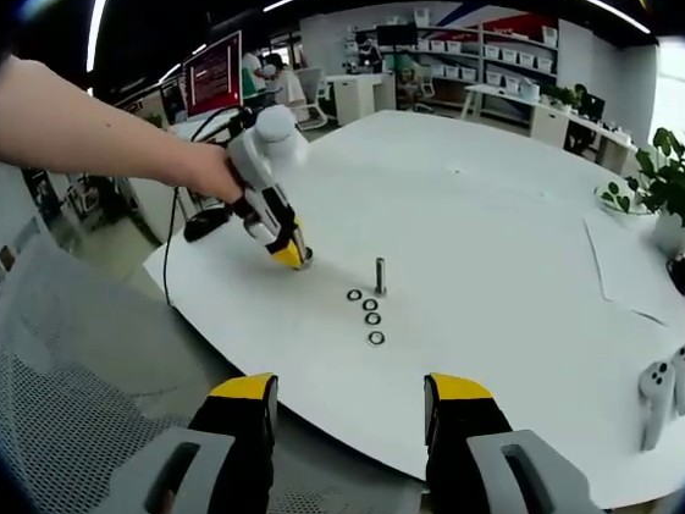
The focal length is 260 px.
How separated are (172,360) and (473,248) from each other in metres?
0.471

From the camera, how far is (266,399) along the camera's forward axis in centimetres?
8.3

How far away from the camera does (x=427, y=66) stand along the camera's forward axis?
3.817 meters

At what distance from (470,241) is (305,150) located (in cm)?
28.3

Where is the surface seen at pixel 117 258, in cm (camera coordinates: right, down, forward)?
(-218.5, -0.7, 180.5)

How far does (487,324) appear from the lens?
268 millimetres

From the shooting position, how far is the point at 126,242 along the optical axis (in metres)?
1.992

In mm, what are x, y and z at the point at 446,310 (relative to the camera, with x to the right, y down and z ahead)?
(126, 65, 292)

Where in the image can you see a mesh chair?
[79, 375]

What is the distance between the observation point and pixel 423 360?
25.0 centimetres

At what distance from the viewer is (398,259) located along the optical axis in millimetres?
364

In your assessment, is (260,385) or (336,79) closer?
(260,385)

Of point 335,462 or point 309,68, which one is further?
point 309,68

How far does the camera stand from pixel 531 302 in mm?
276

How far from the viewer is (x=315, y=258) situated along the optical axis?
0.387 metres

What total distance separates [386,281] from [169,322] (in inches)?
13.29

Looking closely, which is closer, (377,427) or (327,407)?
(377,427)

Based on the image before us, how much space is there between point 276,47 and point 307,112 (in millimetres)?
3576
